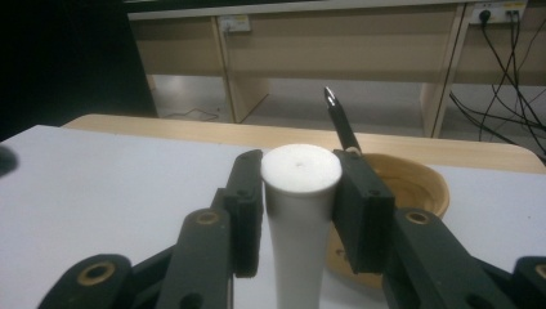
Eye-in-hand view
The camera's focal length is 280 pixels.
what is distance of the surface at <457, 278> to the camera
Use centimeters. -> 5.1
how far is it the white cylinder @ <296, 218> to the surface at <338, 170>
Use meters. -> 0.021
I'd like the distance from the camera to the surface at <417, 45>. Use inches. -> 52.6
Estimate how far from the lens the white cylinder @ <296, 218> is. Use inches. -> 3.6
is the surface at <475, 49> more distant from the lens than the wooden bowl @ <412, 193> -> Yep
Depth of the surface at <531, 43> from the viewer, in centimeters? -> 116.8
